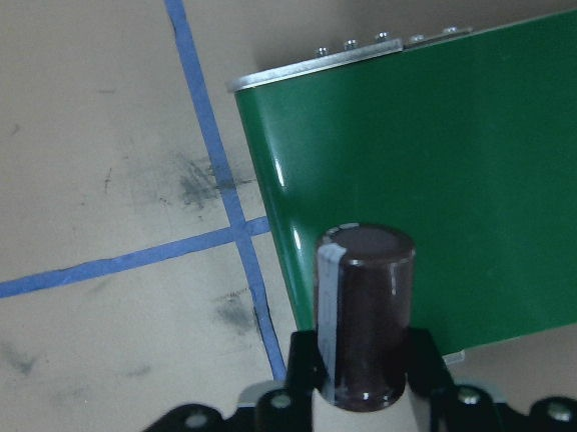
What's the z-distance of the capacitor at (364,271) from the camera?
12.7 cm
